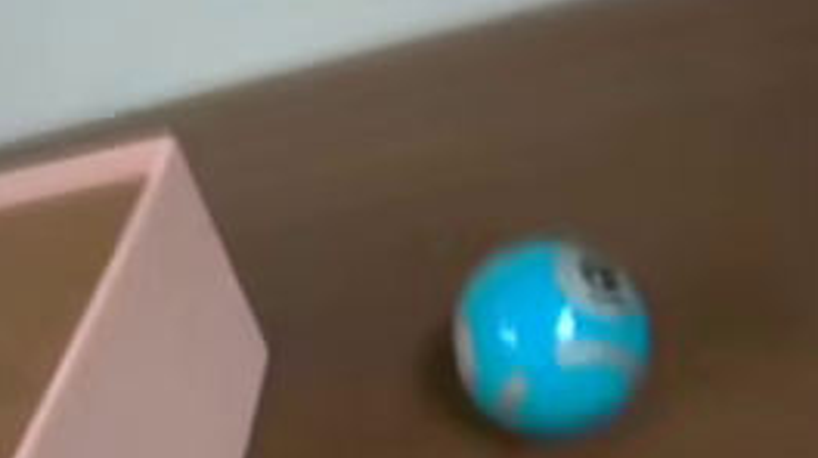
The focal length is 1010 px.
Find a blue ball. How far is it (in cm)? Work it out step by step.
Pixel: (549, 335)
Endpoints: (457, 338), (649, 338)
Size in the image = 649 - 457 = 192 px
Real size ≈ 5.7 cm
Depth = focal length * real size / size in the image = 1010 * 5.7 / 192 = 30.0 cm
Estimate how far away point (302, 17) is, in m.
0.615
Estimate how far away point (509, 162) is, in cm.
46.4
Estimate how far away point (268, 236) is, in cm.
47.6
